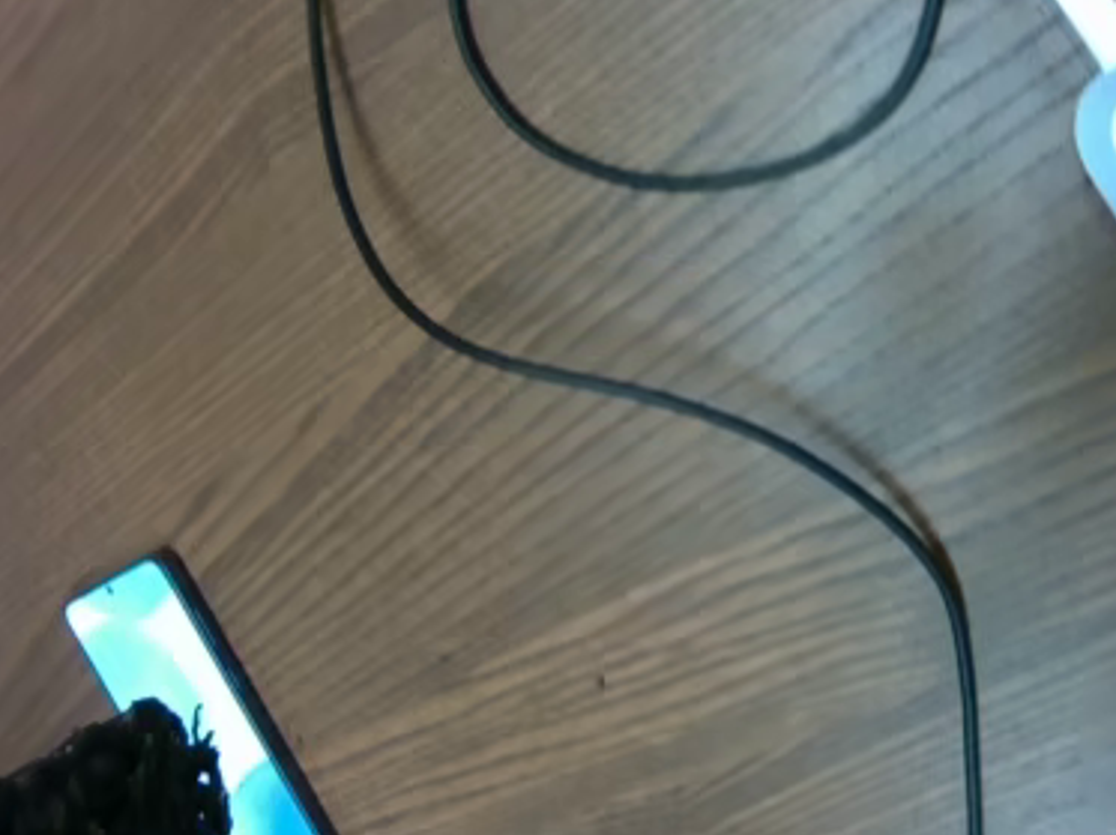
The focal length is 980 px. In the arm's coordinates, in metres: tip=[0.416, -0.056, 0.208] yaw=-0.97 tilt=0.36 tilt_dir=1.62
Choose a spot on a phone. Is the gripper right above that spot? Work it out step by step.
Phone: pixel (145, 624)
Where the gripper would land: (914, 359)
Offset right in the picture ≈ -0.317 m
Offset up in the picture ≈ -0.138 m
Picture right, in the arm's axes = (cos(yaw), sin(yaw)) = (cos(-0.97), sin(-0.97)) = (0.565, -0.825)
Picture up, in the arm's axes = (-sin(yaw), cos(yaw)) = (0.825, 0.565)
Move = offset right × picture right + offset up × picture up = -0.317 × (0.565, -0.825) + (-0.138) × (0.825, 0.565) = (-0.293, 0.184) m
New position = tip + move = (0.416, -0.056) + (-0.293, 0.184) = (0.123, 0.128) m
Length of the move = √((-0.293)² + 0.184²) = 0.346 m
Lined up (within 0.02 m)? 0.346 ≥ 0.02, so no
